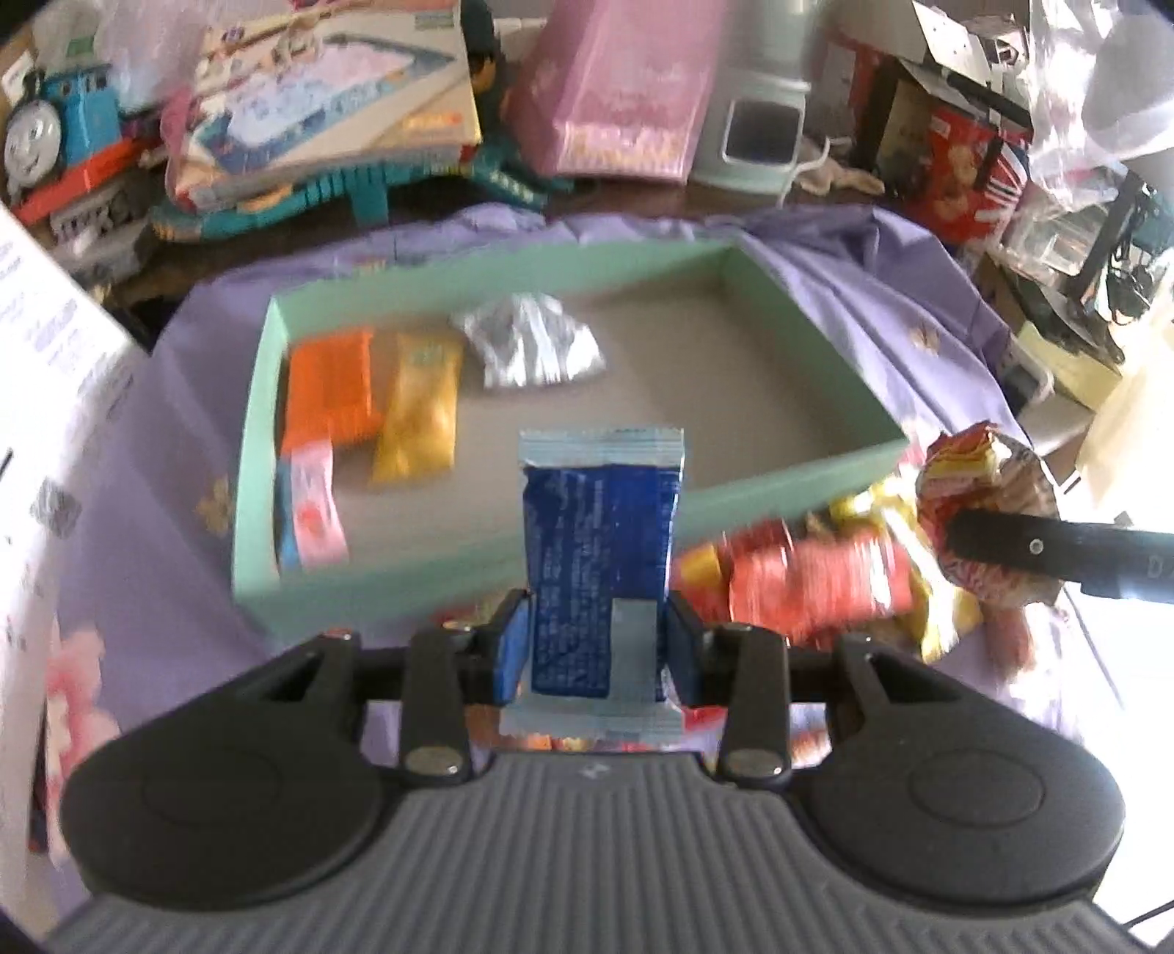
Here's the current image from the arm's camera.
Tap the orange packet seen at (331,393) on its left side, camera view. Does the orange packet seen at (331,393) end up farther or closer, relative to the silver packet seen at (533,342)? closer
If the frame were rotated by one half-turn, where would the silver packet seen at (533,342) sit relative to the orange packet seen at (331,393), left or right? left
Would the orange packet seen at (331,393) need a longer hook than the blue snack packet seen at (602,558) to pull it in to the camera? yes
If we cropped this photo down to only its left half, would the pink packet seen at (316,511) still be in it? yes
